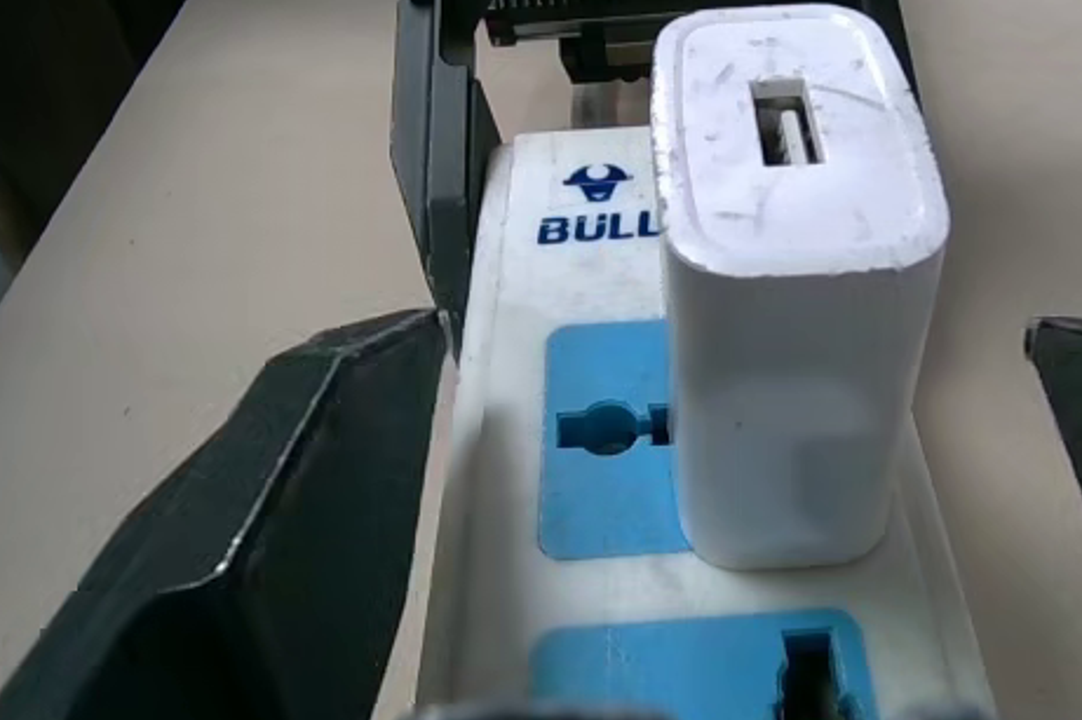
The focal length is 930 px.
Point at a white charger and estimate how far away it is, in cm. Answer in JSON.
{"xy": [801, 193], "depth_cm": 8.3}
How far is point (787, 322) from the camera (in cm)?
7.9
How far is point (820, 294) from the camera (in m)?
0.08
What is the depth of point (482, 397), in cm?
11.2
